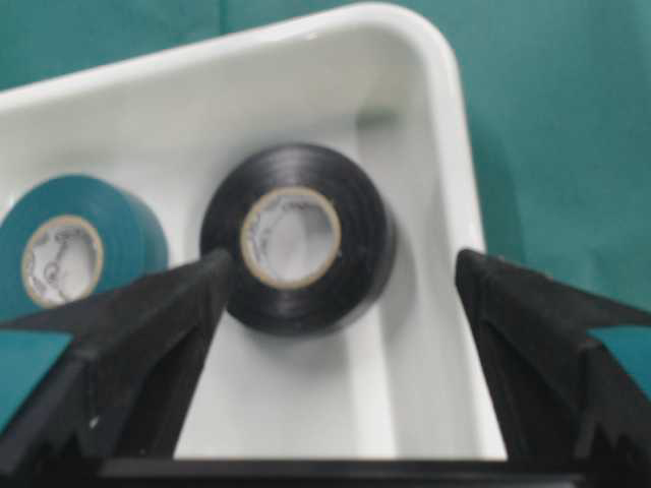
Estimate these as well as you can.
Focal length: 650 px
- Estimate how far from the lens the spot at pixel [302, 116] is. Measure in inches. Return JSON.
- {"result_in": 9.7}
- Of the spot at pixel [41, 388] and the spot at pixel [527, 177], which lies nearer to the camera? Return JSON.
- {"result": "spot at pixel [41, 388]"}
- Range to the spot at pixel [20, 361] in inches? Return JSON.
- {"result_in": 3.6}
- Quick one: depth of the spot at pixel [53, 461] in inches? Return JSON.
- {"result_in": 3.4}
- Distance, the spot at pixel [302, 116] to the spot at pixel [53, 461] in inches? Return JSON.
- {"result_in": 7.1}
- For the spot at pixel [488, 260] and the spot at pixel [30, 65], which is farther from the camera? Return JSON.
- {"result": "spot at pixel [30, 65]"}
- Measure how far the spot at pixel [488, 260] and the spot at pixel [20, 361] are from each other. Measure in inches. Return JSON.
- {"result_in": 3.9}
